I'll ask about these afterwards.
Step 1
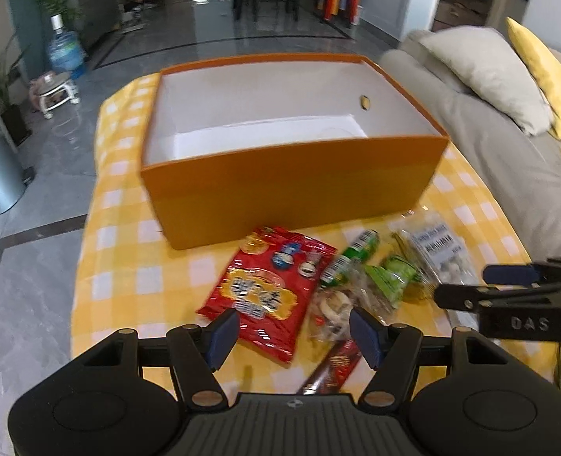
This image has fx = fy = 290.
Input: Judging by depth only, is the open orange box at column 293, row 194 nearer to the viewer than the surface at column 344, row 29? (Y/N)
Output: Y
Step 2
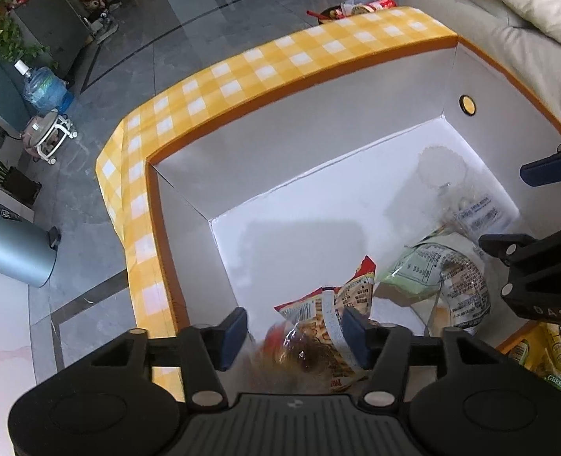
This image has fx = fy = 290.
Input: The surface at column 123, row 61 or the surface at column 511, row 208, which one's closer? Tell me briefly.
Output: The surface at column 511, row 208, I think.
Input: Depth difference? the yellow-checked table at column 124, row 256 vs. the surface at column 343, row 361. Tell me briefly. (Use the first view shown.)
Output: About 2.5 inches further away.
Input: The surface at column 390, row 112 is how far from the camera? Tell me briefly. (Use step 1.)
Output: Roughly 13.9 inches.
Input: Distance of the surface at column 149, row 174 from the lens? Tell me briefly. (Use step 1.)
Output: 8.2 inches or so.
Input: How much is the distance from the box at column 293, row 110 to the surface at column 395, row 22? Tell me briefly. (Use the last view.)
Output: I get 14.4 inches.
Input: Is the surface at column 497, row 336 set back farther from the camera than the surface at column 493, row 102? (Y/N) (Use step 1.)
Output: N
